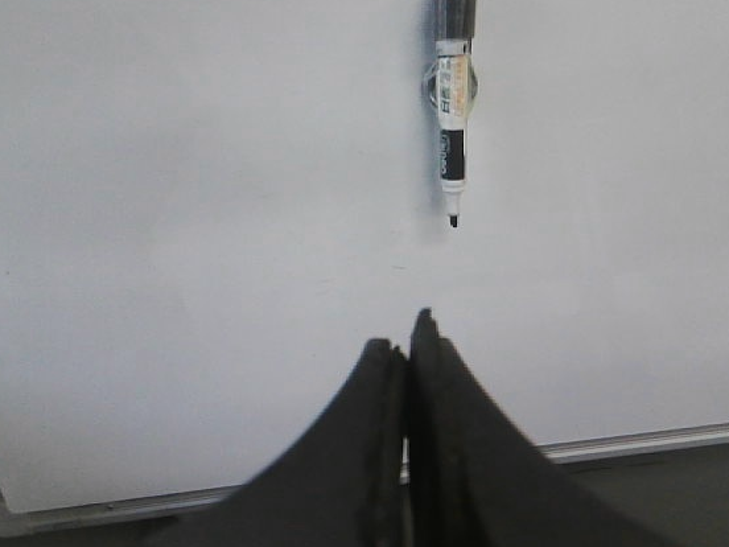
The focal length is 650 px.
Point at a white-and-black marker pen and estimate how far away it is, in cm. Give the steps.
Position in the image: (456, 86)
Opposite edges: (432, 98), (473, 97)
Apparent size = sqrt((473 - 432)**2 + (98 - 97)**2) = 41 px
Physical size ~ 2.2 cm
Distance from the camera = focal length * physical size / apparent size = 650 * 2.2 / 41 = 34.9 cm
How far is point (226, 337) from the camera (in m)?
0.417
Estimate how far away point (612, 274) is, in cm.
42.4
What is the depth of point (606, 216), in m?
0.408
